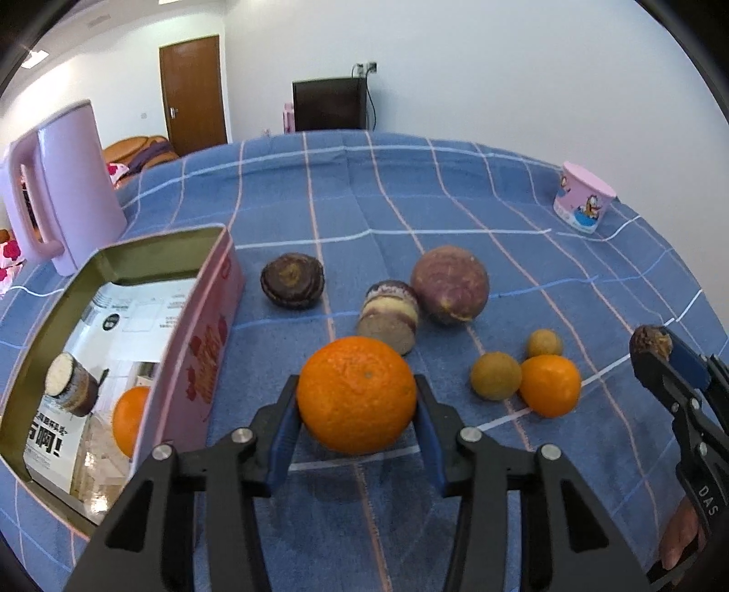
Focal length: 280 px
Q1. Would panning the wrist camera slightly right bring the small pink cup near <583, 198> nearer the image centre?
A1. yes

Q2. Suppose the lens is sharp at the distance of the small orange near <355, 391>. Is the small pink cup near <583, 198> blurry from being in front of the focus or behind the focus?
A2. behind the focus

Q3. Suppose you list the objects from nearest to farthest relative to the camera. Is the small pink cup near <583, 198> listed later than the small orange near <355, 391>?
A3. yes

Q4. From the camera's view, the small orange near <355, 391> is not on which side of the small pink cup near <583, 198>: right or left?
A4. right

